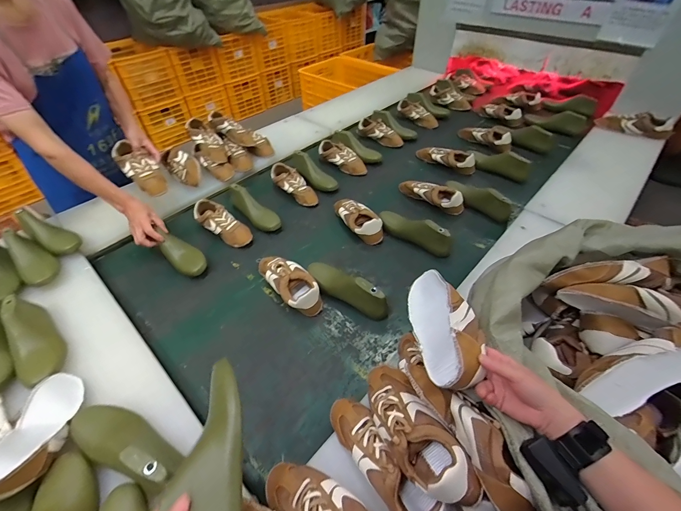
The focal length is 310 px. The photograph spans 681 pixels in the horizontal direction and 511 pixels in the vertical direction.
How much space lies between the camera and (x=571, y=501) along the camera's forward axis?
357 millimetres

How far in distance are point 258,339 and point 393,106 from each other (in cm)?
134.9

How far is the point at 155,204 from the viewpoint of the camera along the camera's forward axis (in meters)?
1.01

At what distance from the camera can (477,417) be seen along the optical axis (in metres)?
0.43

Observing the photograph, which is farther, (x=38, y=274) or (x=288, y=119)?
(x=288, y=119)

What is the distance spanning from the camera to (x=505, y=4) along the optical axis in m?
1.50

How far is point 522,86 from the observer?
1.88m

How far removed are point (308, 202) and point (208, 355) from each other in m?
0.58

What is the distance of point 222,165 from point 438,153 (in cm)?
81.6

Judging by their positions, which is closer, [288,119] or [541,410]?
[541,410]

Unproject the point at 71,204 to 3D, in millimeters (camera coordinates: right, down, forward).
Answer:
(-946, -179, 1101)

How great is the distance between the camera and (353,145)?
4.176 feet

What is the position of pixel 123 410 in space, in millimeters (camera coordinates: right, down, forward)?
(-398, 284, 572)

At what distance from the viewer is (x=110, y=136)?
106.4 cm

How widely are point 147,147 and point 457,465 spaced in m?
1.16

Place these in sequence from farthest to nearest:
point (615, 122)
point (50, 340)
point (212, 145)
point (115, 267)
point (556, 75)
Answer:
point (556, 75) → point (615, 122) → point (212, 145) → point (115, 267) → point (50, 340)

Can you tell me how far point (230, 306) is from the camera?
0.80 metres

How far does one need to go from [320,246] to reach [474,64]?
1.77 meters

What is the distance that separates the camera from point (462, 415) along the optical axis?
433mm

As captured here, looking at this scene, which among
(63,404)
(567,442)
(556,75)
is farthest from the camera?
(556,75)

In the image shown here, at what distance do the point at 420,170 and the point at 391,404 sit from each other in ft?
3.20

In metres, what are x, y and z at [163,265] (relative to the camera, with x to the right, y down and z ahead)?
(-0.513, 0.030, 0.903)
